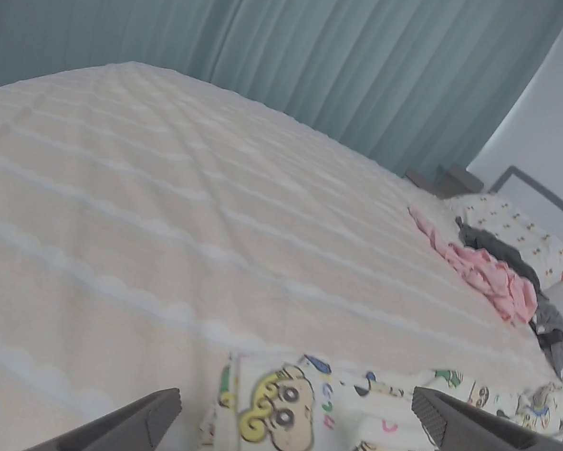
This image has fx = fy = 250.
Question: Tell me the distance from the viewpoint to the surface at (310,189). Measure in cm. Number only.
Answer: 47.1

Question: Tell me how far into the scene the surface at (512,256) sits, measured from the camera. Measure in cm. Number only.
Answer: 54.7

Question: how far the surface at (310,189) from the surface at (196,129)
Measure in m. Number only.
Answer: 0.255

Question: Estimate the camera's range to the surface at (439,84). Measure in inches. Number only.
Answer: 47.3

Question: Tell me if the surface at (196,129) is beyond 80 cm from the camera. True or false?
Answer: false

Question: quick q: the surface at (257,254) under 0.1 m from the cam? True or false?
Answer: false

